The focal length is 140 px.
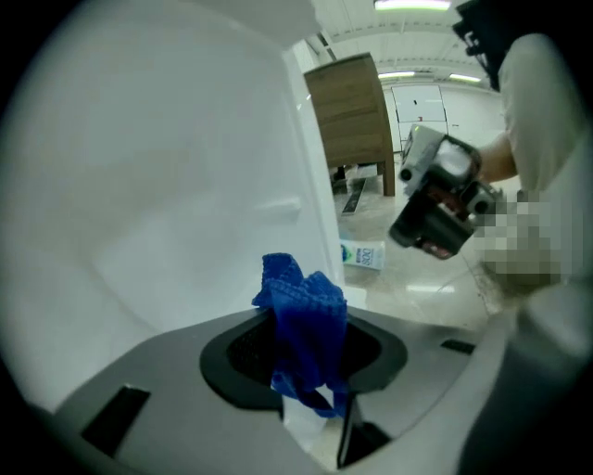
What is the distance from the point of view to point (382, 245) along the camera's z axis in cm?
29.3

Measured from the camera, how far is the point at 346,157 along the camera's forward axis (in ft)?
2.175

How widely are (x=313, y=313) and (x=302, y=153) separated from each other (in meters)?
0.143

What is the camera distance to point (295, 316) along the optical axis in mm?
80

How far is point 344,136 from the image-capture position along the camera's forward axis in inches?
23.92

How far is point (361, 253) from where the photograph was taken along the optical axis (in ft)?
0.998

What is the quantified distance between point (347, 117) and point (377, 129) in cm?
15.6

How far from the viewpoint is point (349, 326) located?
72mm

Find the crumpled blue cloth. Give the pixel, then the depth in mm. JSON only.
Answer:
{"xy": [301, 312], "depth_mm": 79}

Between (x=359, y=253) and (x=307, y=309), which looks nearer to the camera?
(x=307, y=309)

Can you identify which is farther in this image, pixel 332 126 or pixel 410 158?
pixel 332 126

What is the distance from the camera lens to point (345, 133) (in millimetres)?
595

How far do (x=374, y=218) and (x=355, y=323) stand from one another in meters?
0.551

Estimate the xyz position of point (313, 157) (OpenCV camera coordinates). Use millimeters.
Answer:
(17, -86, 140)

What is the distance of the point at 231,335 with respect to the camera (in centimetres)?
6.2

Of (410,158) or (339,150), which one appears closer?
(410,158)

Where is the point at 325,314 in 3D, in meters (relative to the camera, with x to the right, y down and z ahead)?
(0.016, 0.045, 0.074)

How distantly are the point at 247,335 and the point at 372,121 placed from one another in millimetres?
844
